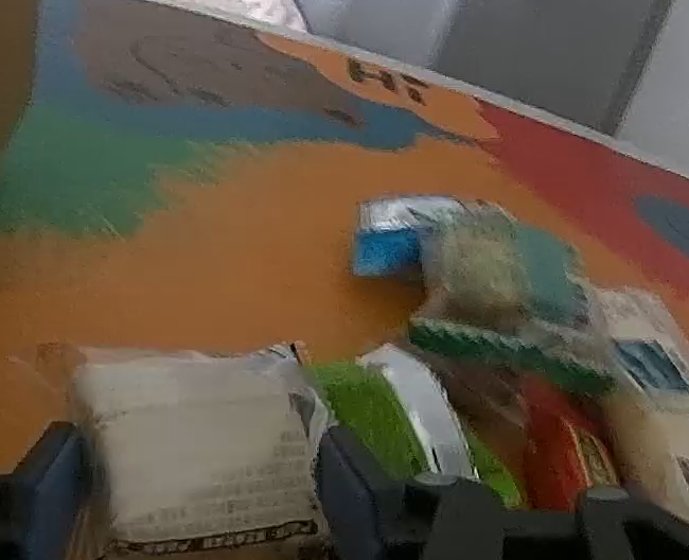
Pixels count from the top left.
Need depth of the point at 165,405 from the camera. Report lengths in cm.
Relative to the camera, the point at 165,405 sits at a depth of 14.2 cm.
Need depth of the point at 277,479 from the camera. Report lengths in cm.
Relative to the camera, the point at 277,479 sits at a depth of 14.1 cm.
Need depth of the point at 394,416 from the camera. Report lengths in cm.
Relative to the camera, the point at 394,416 sits at a depth of 18.9 cm.
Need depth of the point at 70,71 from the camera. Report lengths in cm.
Relative to the camera, the point at 70,71 sits at a depth of 35.8 cm.
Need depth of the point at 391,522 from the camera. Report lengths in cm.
Relative to the camera, the point at 391,522 sits at a depth of 10.6 cm.
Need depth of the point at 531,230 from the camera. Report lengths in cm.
Relative to the camera, the point at 531,230 sits at a depth of 24.7 cm.
